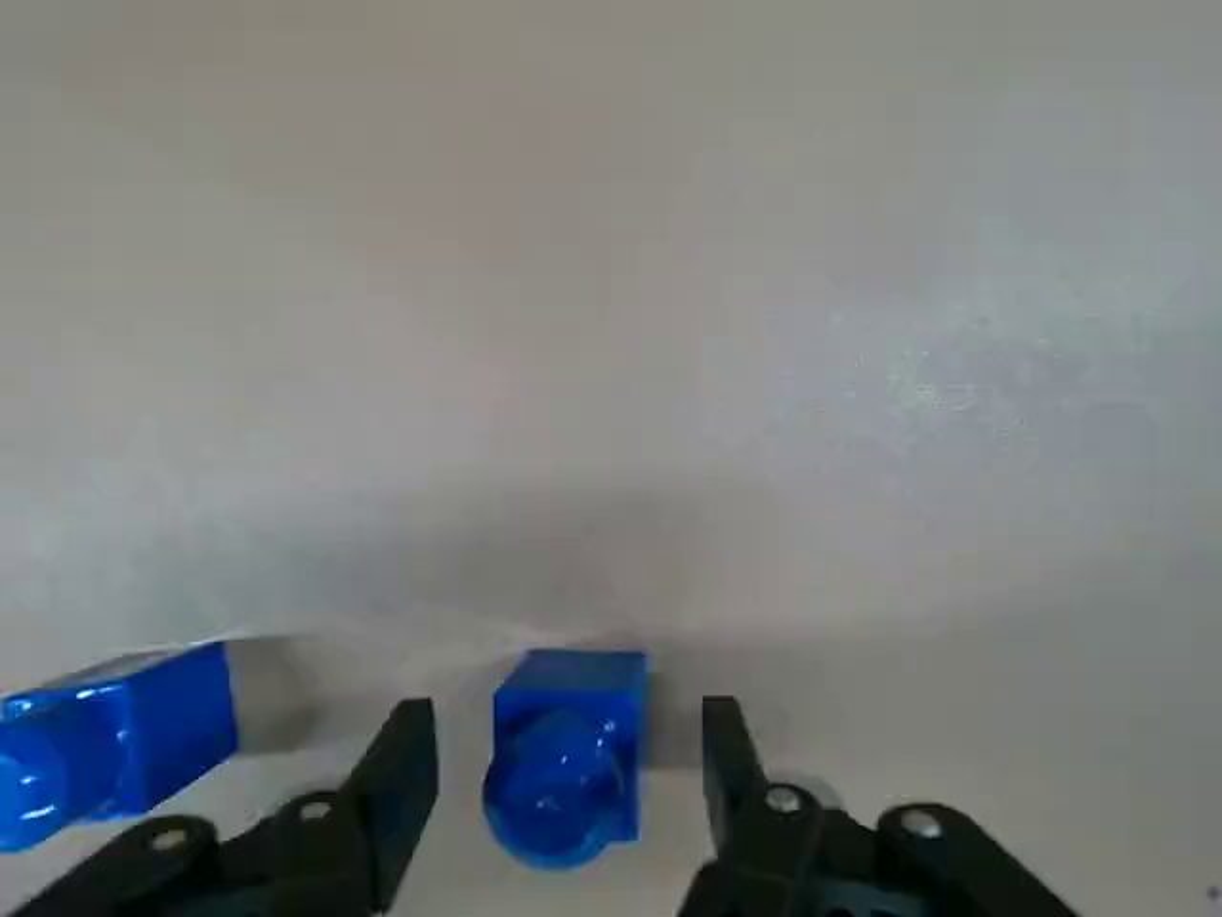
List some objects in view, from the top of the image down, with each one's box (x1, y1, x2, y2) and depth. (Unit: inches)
1. blue plastic block: [0, 644, 237, 852]; 6.4 in
2. blue plastic block: [483, 650, 647, 869]; 5.6 in

